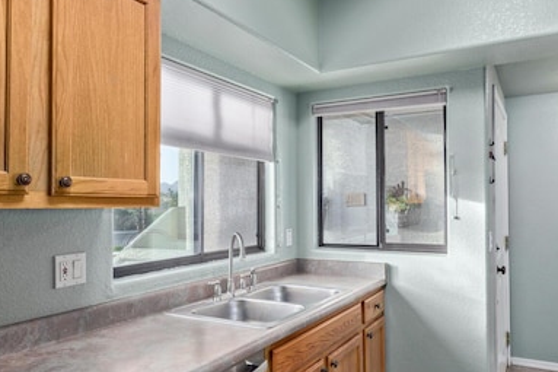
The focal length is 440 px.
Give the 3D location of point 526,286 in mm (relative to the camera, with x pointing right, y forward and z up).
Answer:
(2063, 3487, -837)

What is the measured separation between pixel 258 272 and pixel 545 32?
6.25 feet

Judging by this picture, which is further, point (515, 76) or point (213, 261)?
point (515, 76)

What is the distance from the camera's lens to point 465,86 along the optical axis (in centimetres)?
254

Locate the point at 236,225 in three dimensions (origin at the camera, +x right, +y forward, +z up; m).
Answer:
(-0.25, 2.65, -0.24)

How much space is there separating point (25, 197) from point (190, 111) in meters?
1.12

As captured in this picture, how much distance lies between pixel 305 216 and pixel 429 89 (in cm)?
115

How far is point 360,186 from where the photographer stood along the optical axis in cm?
295

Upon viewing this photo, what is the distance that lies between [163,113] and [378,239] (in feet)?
5.22

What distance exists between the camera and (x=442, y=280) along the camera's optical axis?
256cm

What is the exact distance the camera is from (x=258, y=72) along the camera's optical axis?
2.61 metres

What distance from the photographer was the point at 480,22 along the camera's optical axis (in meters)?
2.10

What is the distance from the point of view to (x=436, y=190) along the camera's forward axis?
270 centimetres

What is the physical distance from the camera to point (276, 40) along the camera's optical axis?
219cm

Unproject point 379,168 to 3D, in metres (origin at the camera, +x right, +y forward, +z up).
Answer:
(0.68, 2.88, 0.11)

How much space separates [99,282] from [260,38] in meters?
1.28

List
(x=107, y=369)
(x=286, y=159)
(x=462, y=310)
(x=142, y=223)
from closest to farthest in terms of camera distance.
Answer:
1. (x=107, y=369)
2. (x=142, y=223)
3. (x=462, y=310)
4. (x=286, y=159)

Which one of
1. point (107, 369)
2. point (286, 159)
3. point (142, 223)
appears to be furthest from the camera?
point (286, 159)

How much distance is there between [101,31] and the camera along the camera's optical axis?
141cm

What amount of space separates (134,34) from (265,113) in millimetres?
1338

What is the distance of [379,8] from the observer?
94.7 inches

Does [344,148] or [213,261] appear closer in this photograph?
[213,261]

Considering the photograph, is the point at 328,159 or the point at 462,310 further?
the point at 328,159
